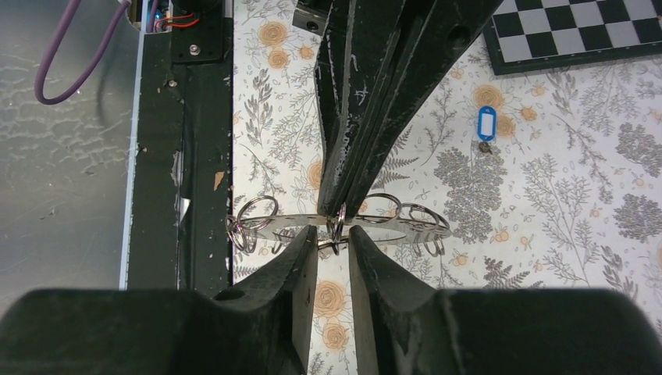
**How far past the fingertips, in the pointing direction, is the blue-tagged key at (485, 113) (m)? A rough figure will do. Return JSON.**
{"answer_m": 0.27}

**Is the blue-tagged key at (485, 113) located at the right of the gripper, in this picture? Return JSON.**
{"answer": true}

